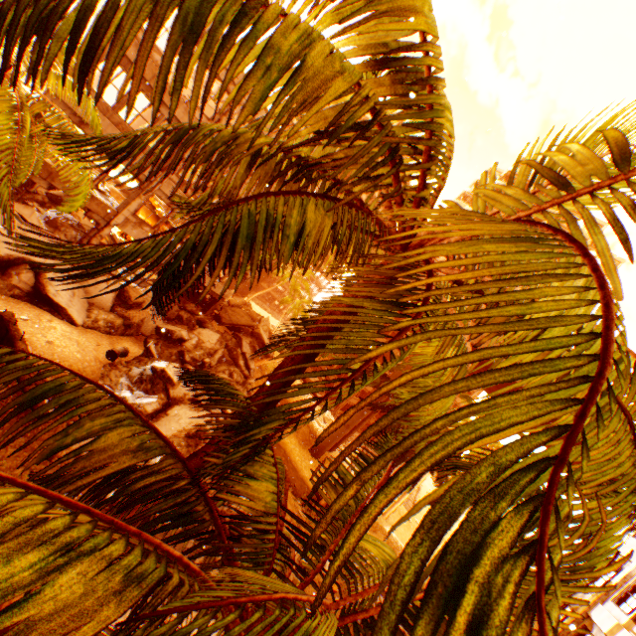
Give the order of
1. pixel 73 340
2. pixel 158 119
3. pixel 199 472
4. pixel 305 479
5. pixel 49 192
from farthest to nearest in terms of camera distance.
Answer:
pixel 305 479 > pixel 49 192 > pixel 158 119 > pixel 73 340 > pixel 199 472

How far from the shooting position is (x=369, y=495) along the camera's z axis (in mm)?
2621

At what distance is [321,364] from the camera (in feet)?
6.91

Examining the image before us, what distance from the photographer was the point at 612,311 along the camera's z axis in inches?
49.8

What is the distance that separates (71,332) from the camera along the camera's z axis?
13070mm

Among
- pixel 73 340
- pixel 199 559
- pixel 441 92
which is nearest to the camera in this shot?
pixel 441 92

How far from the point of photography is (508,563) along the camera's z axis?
81cm

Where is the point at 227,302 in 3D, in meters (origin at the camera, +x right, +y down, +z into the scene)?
(-9.26, -1.57, 32.38)

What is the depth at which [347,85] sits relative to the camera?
221 cm

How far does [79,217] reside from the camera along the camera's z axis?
19.7 metres

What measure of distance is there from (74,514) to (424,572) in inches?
47.5

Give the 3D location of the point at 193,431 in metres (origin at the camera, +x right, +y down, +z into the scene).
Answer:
(-4.98, 4.54, 12.70)

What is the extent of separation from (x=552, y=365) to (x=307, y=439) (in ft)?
112

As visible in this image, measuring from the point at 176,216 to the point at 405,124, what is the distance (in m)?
4.94

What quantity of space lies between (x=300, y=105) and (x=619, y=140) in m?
1.96

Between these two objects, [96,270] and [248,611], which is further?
[248,611]

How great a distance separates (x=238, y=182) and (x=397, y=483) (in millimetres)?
4182

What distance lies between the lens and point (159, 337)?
18.5 meters

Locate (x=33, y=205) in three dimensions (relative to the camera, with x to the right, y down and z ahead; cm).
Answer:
(-1463, -580, 1634)

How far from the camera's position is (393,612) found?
0.80 meters

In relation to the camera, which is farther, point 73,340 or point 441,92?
point 73,340

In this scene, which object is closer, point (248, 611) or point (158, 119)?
point (248, 611)

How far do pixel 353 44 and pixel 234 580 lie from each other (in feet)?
13.8
